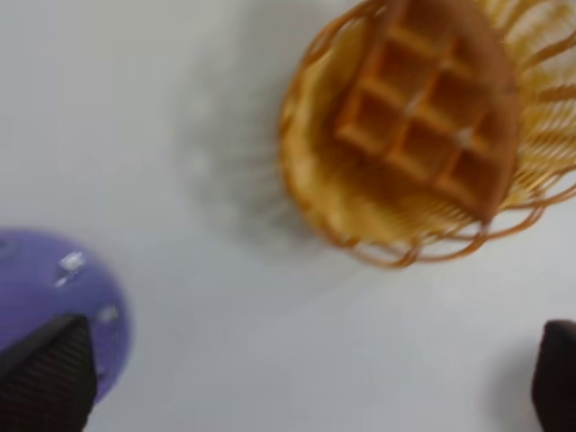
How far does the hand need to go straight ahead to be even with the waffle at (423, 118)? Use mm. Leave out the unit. 97
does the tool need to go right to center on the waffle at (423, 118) Yes.
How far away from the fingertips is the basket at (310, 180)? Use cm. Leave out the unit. 11.5
